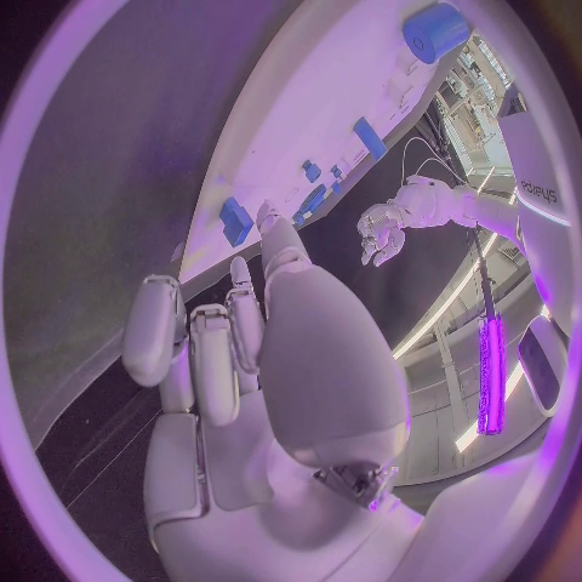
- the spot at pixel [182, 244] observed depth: 11.2 centimetres
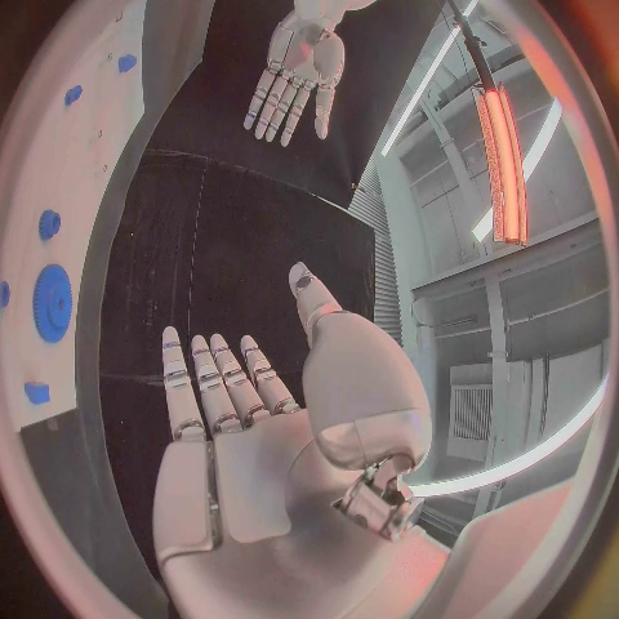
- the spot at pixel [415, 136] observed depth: 173.7 centimetres
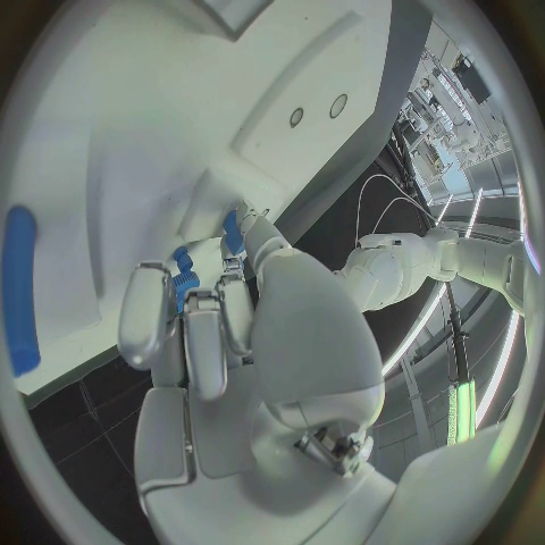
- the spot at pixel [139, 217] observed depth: 6.8 centimetres
